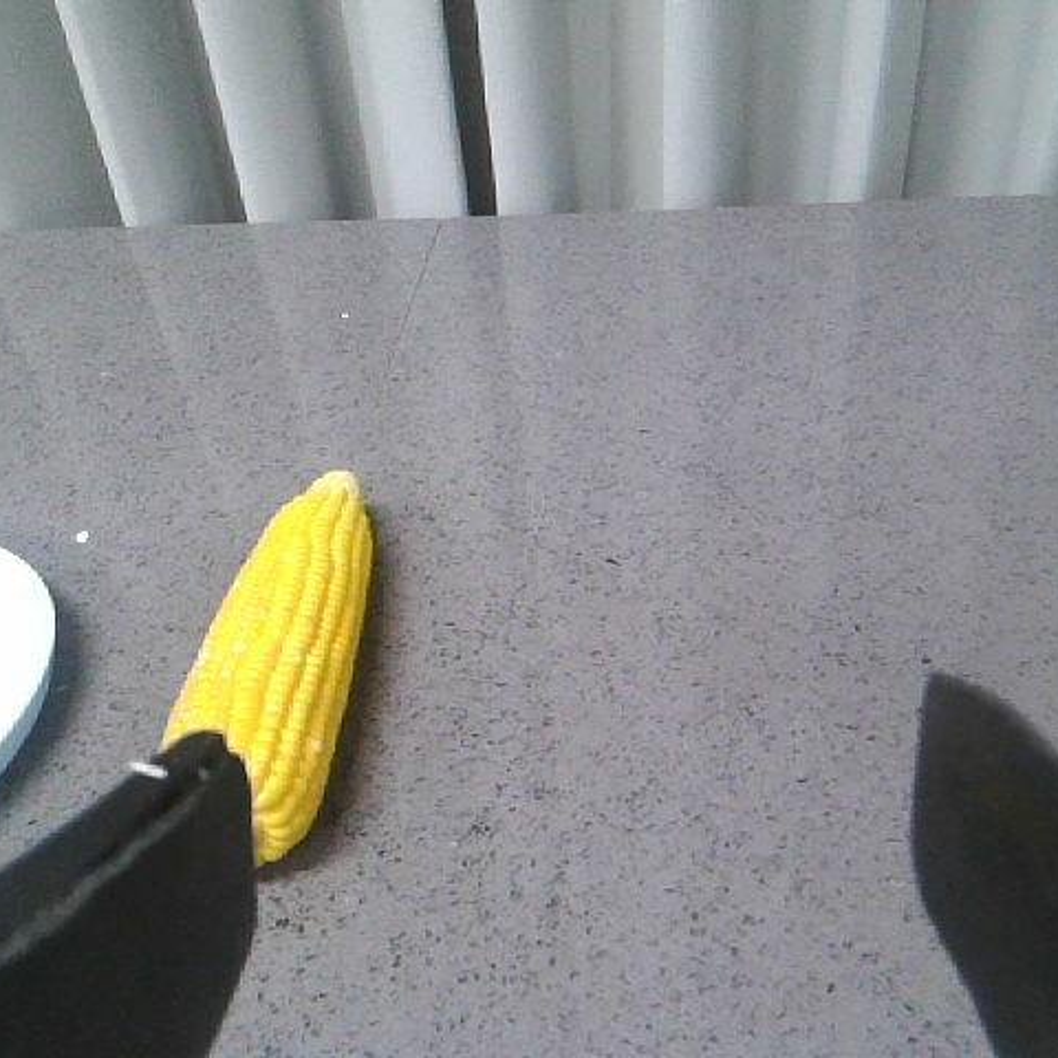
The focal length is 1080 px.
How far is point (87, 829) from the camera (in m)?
0.091
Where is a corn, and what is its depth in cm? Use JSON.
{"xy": [270, 682], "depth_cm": 33.7}
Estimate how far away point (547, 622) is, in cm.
41.6
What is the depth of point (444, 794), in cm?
35.5
